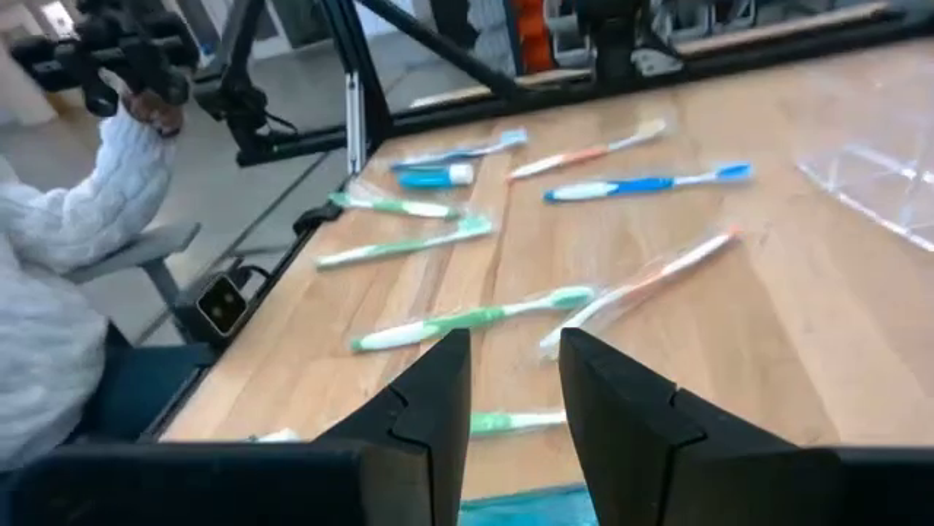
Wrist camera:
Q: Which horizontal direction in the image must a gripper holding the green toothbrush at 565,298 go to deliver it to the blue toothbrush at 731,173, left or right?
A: right
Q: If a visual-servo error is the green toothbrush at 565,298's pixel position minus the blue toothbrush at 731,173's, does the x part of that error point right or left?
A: left
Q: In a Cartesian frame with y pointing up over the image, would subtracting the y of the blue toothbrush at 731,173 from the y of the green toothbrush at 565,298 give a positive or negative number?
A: negative
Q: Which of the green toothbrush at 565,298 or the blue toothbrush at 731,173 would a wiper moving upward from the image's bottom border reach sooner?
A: the green toothbrush
